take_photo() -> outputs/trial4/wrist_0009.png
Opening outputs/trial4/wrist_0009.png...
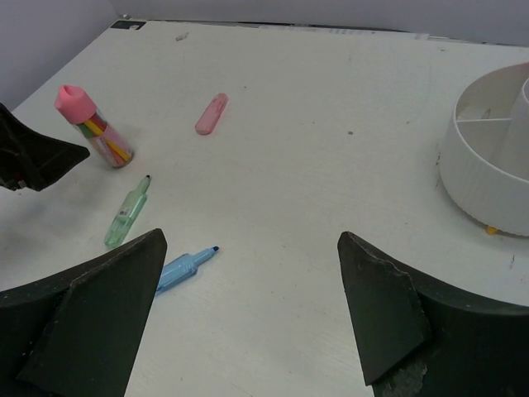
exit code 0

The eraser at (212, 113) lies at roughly 503 millimetres from the camera.
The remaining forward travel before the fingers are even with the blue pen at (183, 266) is 92 millimetres.
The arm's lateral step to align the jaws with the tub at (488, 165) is 185 millimetres right.
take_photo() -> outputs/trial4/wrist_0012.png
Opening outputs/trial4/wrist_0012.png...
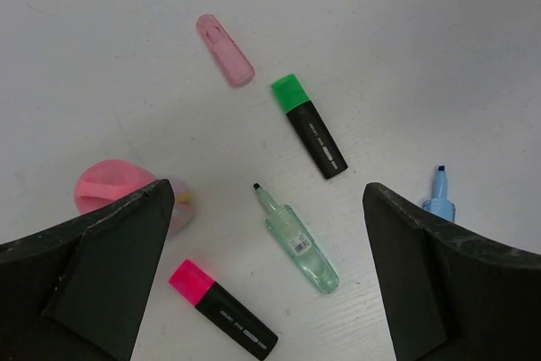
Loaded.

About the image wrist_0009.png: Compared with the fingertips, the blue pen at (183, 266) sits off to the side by 85 millimetres left.
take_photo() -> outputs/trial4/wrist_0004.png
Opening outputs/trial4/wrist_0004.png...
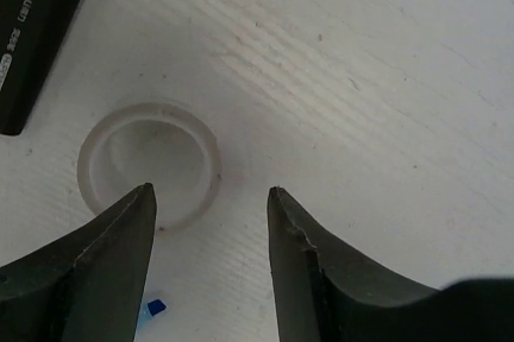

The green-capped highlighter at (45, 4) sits 154 millimetres from the camera.
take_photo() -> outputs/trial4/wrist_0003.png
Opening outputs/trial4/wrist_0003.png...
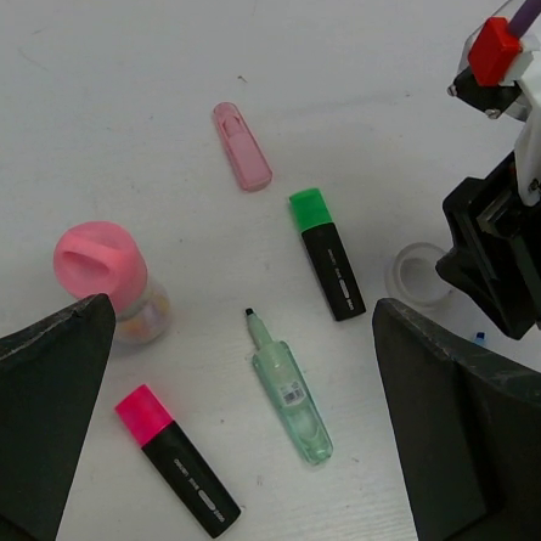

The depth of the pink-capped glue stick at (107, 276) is 229 millimetres.
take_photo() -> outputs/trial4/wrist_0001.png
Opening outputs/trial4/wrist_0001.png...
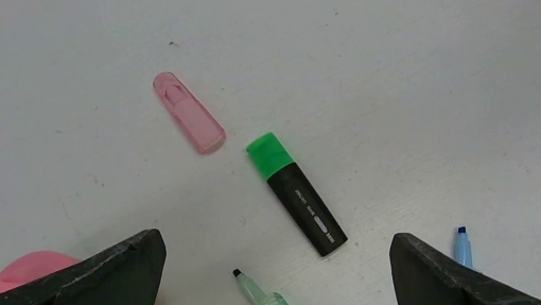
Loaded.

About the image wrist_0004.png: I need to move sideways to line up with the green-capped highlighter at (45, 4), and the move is 56 millimetres left.
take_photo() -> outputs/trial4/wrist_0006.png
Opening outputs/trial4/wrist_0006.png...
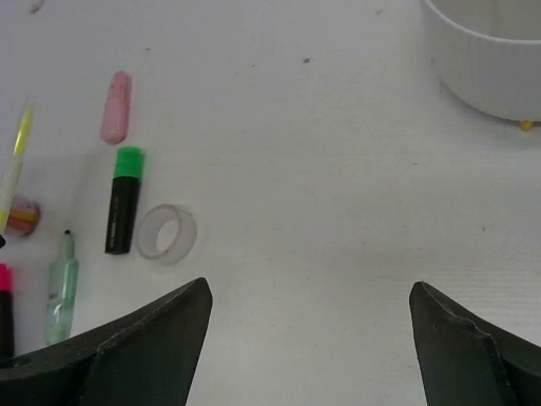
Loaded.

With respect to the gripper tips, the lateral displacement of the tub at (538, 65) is 112 millimetres right.
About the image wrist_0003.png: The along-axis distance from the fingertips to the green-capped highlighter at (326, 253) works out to 146 millimetres.
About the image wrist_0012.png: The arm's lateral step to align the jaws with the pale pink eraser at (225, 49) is 49 millimetres left.
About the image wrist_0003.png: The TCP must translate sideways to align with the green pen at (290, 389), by 27 millimetres right.
